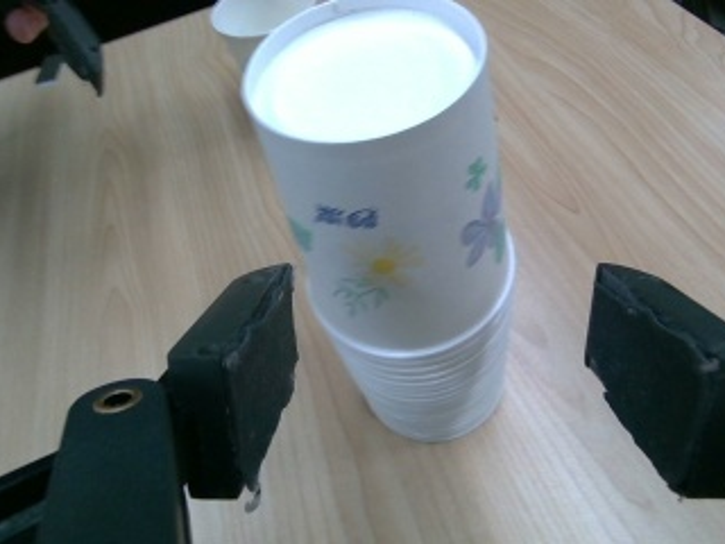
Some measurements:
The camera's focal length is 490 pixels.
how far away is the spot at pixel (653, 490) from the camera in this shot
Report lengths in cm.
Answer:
About 20.1 centimetres
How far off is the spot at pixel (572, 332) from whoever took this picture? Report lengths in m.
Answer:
About 0.248 metres
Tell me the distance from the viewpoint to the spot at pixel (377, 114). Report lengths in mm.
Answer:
About 106 millimetres
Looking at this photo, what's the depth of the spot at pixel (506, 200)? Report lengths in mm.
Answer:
About 305 millimetres
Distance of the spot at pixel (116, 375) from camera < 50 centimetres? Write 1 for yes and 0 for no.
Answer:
1
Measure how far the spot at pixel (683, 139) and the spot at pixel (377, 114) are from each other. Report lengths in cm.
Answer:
About 28.9 centimetres
